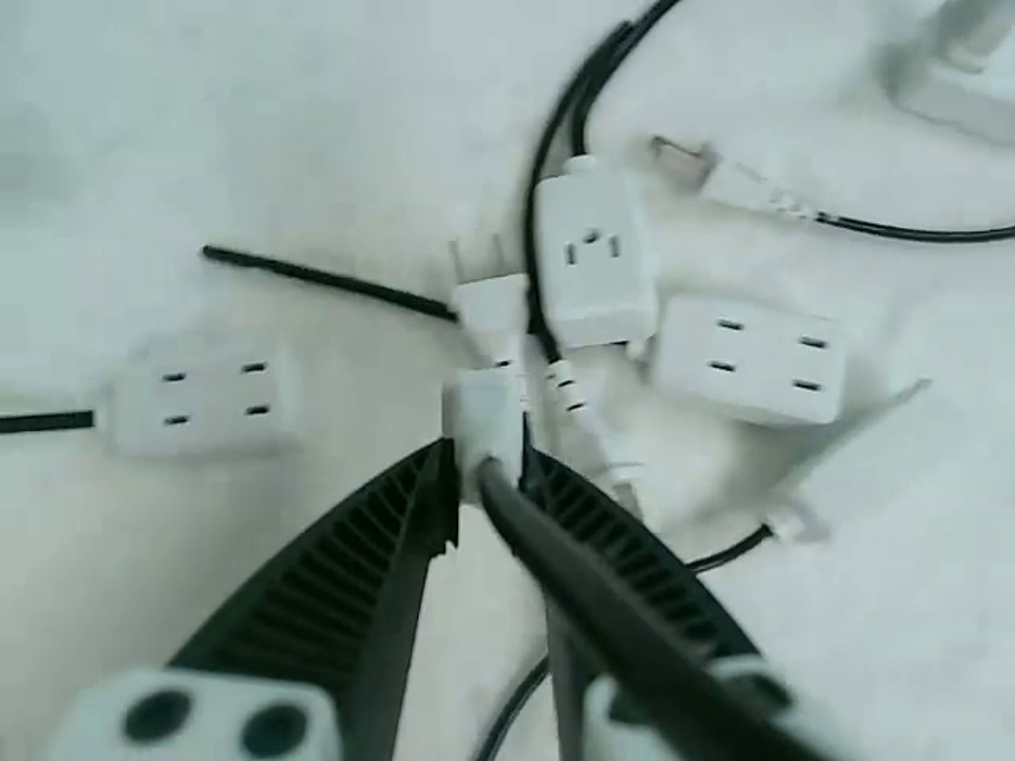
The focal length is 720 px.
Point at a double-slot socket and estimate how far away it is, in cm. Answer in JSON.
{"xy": [763, 359], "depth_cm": 19.4}
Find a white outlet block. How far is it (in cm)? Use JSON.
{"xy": [595, 262], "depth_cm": 19.7}
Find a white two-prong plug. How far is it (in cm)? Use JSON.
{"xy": [482, 416], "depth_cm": 13.3}
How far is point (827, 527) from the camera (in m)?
0.17
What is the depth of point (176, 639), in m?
0.20
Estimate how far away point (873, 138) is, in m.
0.23
